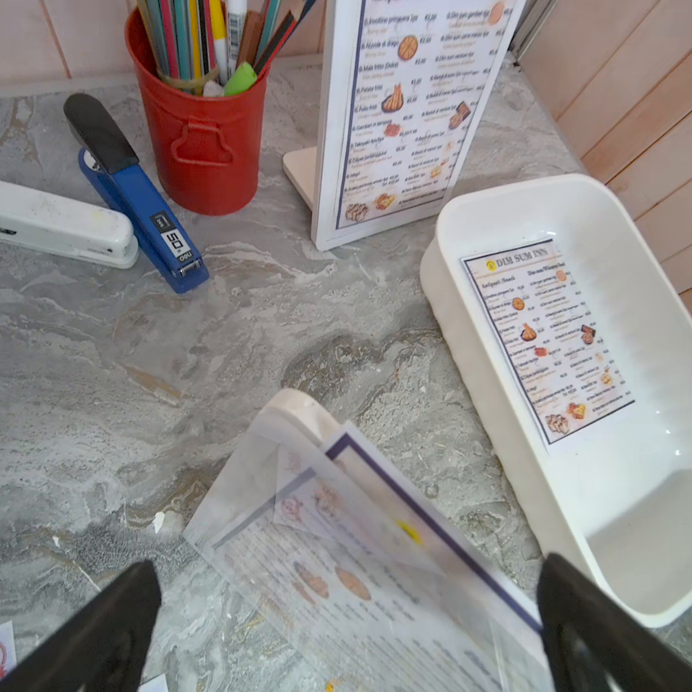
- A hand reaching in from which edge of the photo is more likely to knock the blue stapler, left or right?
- Left
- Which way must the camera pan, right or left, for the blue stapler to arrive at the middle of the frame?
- Left
